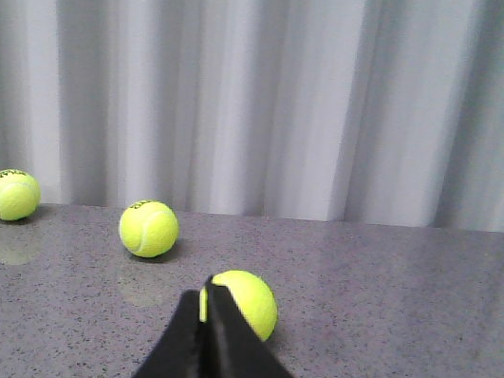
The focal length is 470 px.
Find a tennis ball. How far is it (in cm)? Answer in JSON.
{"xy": [148, 228], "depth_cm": 51.3}
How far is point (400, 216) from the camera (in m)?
0.708
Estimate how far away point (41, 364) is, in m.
0.369
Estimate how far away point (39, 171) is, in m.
0.685
